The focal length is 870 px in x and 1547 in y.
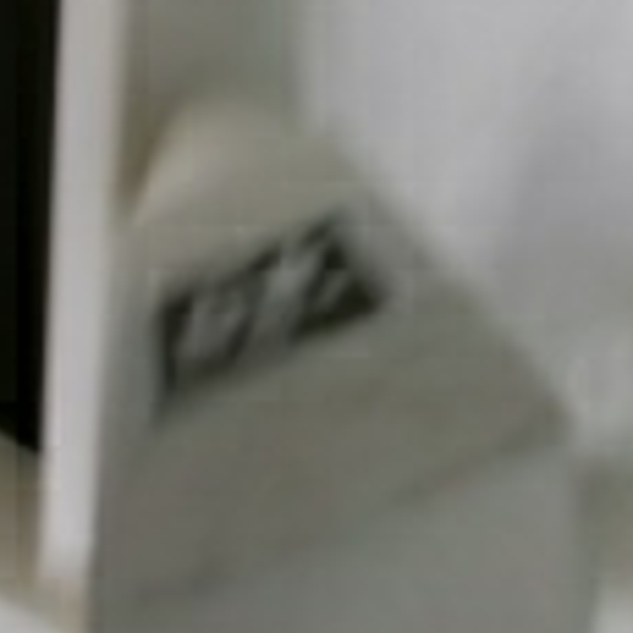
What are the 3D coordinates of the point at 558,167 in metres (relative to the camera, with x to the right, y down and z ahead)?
(0.042, -0.015, 0.153)

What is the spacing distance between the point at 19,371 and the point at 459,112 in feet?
0.260

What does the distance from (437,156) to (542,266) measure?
23mm

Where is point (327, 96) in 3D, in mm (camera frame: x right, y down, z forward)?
(2, -21, 145)

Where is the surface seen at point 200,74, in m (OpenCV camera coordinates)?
(-0.018, -0.022, 0.138)

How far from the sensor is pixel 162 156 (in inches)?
5.14

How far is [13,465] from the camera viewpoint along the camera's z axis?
0.478 ft

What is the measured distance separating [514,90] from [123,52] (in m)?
0.066

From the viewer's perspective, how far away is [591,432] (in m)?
0.153

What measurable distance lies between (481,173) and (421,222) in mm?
12

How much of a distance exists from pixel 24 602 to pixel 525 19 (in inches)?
3.78

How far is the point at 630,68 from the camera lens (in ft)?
0.496

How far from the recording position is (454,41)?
146 mm

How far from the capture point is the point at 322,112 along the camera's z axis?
14.5 cm

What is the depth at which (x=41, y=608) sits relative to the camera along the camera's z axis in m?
0.130

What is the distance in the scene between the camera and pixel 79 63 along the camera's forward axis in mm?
135

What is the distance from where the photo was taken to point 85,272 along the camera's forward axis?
0.456ft
